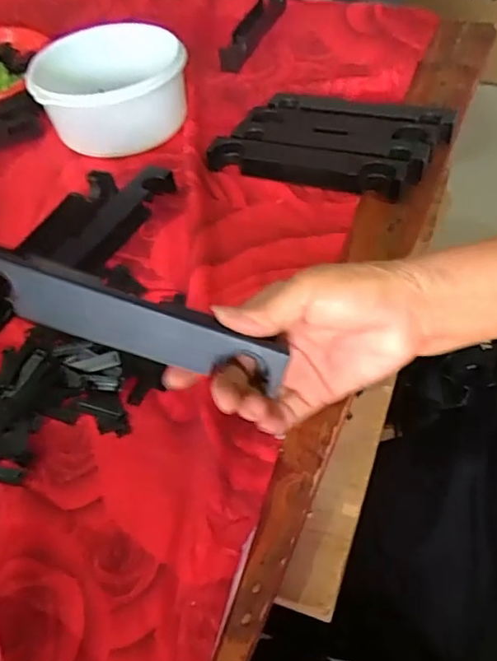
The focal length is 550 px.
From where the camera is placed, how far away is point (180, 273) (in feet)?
1.56

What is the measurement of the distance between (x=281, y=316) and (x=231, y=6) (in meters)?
0.67

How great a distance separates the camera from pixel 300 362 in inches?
13.64

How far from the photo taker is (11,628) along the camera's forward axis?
1.017 feet

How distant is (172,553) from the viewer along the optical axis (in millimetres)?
327

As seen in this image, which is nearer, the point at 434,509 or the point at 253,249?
the point at 434,509

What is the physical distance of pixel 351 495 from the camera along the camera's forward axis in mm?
360

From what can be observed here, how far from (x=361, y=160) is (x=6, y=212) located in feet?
1.15

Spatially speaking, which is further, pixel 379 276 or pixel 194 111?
pixel 194 111

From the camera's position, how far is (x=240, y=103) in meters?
0.64

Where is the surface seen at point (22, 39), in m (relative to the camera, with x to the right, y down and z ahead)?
(-0.304, -0.393, 0.769)

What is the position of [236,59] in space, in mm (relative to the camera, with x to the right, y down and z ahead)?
(-13, -340, 703)

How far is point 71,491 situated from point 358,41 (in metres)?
0.63

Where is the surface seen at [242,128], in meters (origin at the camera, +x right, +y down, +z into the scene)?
(-0.005, -0.210, 0.583)

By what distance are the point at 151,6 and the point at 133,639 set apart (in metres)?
0.84

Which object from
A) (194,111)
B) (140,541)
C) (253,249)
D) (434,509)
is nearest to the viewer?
(140,541)

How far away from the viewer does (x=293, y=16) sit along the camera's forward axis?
0.78 metres

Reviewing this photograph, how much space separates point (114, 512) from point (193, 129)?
1.383ft

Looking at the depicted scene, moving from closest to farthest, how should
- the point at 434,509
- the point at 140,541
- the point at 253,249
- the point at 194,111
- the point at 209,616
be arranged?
the point at 209,616 → the point at 140,541 → the point at 434,509 → the point at 253,249 → the point at 194,111

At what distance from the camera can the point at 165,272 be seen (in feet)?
1.58

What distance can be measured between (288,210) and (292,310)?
22.7 centimetres

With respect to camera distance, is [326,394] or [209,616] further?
[326,394]

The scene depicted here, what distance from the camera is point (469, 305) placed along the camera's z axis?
1.071 feet
